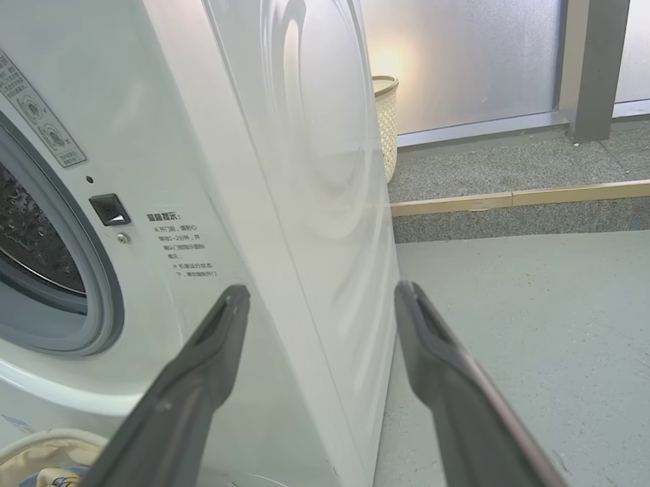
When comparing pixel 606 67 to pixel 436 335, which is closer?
pixel 436 335

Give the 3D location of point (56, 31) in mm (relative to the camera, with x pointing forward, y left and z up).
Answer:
(164, 124, 98)

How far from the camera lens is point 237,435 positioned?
1.187ft

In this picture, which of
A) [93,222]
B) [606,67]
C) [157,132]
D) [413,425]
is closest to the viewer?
[157,132]

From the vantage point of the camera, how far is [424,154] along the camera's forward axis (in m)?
1.135

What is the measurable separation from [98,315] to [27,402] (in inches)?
11.60

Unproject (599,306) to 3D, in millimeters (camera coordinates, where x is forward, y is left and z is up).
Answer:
(684, -513, -118)

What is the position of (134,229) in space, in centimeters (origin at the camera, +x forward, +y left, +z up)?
(25.2, 13.1, 1.0)

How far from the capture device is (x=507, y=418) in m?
0.066

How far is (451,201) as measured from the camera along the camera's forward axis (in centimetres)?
89.6

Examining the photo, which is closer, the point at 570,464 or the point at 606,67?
the point at 570,464

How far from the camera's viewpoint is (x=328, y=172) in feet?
1.188

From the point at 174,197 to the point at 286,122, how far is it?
11.0cm

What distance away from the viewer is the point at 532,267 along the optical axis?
31.82 inches

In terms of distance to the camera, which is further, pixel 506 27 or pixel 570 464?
pixel 506 27

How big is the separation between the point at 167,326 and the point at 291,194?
15.5 centimetres

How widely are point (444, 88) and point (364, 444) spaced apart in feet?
3.259

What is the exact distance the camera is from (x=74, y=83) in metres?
0.177

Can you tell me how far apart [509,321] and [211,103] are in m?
0.690

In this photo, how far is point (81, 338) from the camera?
0.373 metres

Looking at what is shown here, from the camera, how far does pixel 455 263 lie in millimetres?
872

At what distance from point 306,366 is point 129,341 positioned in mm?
183

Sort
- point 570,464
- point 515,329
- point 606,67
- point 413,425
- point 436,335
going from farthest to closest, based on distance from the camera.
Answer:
point 606,67 → point 515,329 → point 413,425 → point 570,464 → point 436,335
